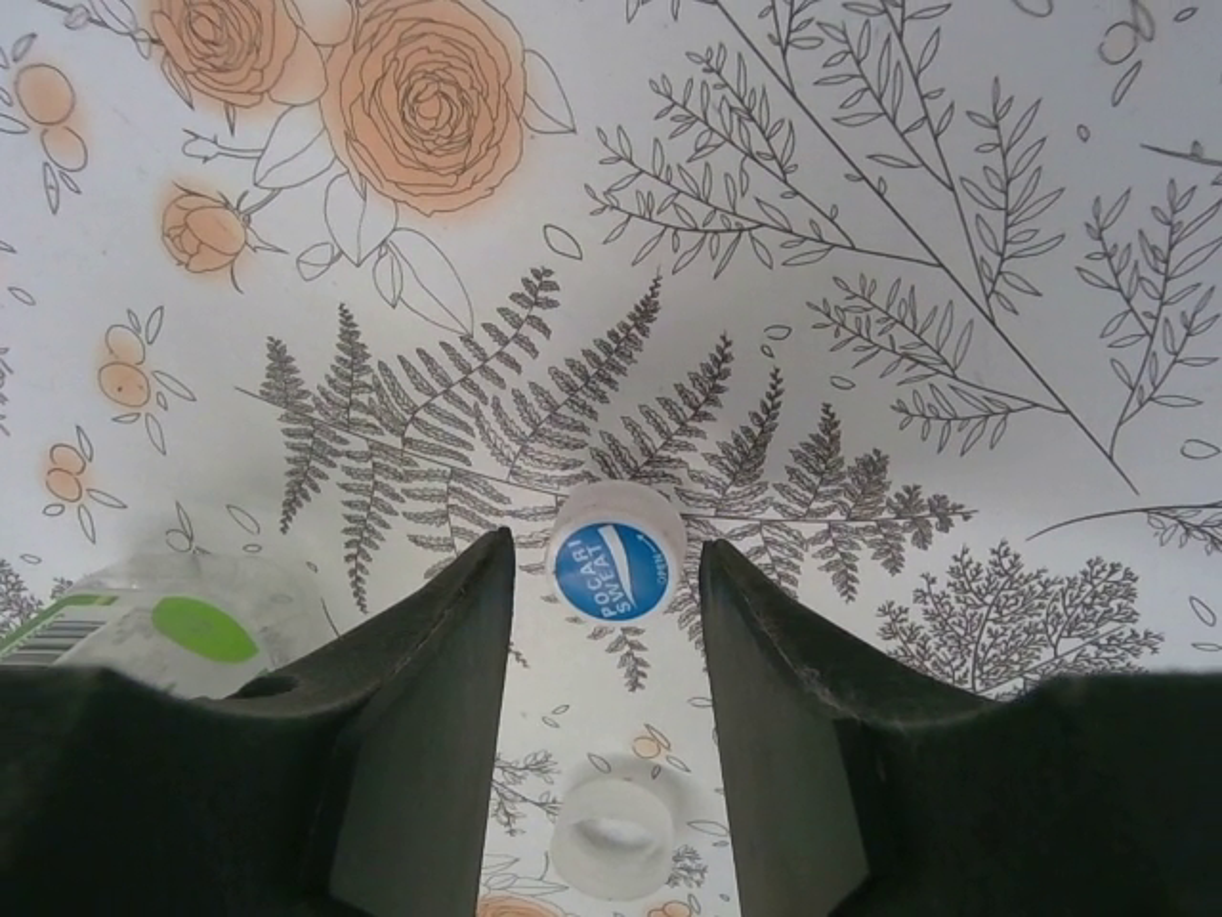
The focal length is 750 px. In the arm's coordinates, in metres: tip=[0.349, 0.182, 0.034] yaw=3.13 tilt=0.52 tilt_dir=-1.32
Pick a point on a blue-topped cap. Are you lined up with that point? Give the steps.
Blue-topped cap: pixel (615, 558)
Where the gripper would land: (606, 551)
Offset right in the image ≈ 0.002 m
Offset up in the image ≈ -0.001 m
Image right, in the arm's axes = (cos(yaw), sin(yaw)) = (cos(3.13), sin(3.13)) = (-1.000, 0.012)
Image up, in the arm's axes = (-sin(yaw), cos(yaw)) = (-0.012, -1.000)
Move = offset right × image right + offset up × image up = 0.002 × (-1.000, 0.012) + (-0.001) × (-0.012, -1.000) = (-0.002, 0.001) m
New position = tip + move = (0.349, 0.182) + (-0.002, 0.001) = (0.347, 0.183) m
Length of the move = √((-0.002)² + 0.001²) = 0.002 m
Lined up (within 0.02 m)? 0.002 < 0.02, so yes
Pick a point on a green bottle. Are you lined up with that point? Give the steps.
Green bottle: pixel (155, 627)
Where the gripper would land: (606, 551)
Offset right in the image ≈ -0.093 m
Offset up in the image ≈ -0.018 m
Image right, in the arm's axes = (cos(yaw), sin(yaw)) = (cos(3.13), sin(3.13)) = (-1.000, 0.012)
Image up, in the arm's axes = (-sin(yaw), cos(yaw)) = (-0.012, -1.000)
Move = offset right × image right + offset up × image up = -0.093 × (-1.000, 0.012) + (-0.018) × (-0.012, -1.000) = (0.093, 0.017) m
New position = tip + move = (0.349, 0.182) + (0.093, 0.017) = (0.442, 0.199) m
Length of the move = √(0.093² + 0.017²) = 0.095 m
Lined up (within 0.02 m)? 0.095 ≥ 0.02, so no
